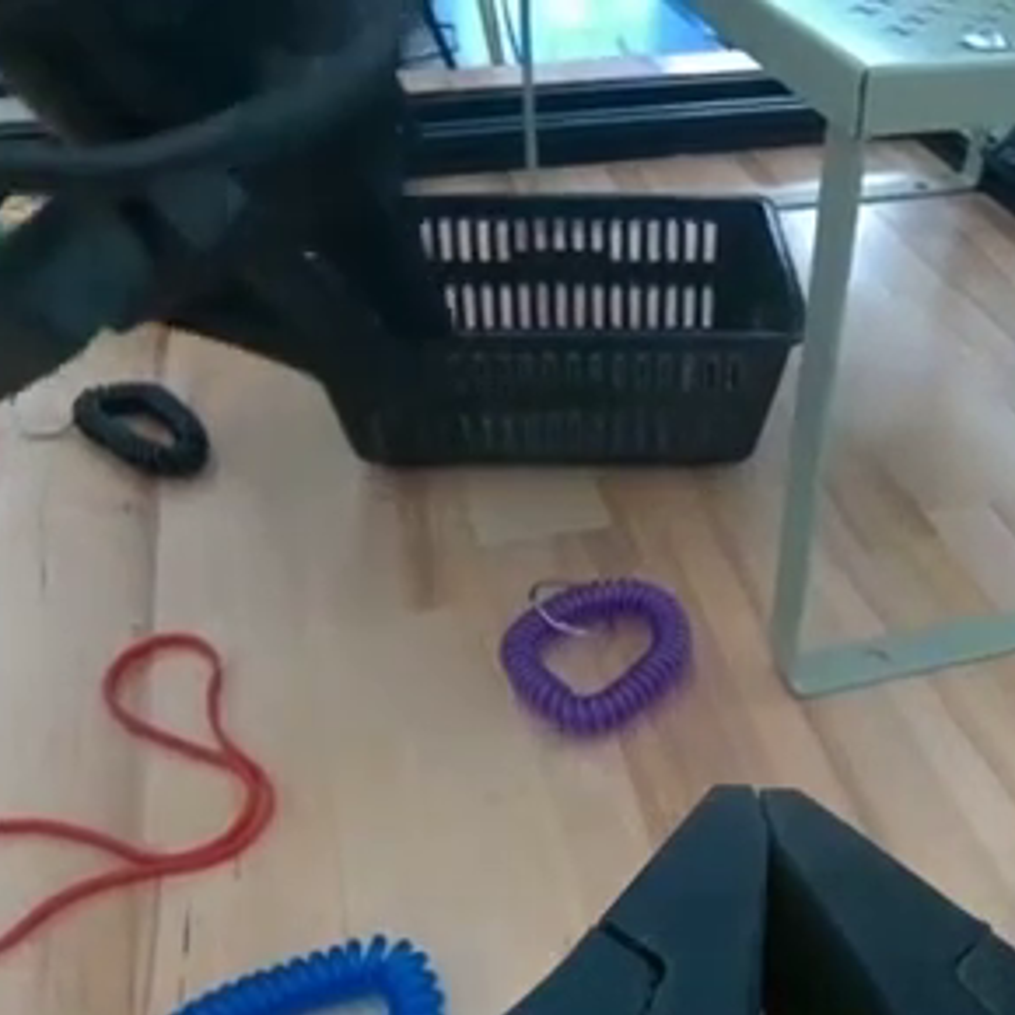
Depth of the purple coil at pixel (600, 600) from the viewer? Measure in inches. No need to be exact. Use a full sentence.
The purple coil at pixel (600, 600) sits 12 in from the camera.

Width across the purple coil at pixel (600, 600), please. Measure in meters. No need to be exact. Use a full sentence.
Edge to edge, the purple coil at pixel (600, 600) spans 0.05 m.

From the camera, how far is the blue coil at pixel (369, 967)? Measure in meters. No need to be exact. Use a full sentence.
The distance from the camera to the blue coil at pixel (369, 967) is 0.23 m.

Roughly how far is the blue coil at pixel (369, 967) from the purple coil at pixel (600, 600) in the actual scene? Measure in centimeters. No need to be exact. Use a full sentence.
Between the blue coil at pixel (369, 967) and the purple coil at pixel (600, 600), the distance is 13 cm.

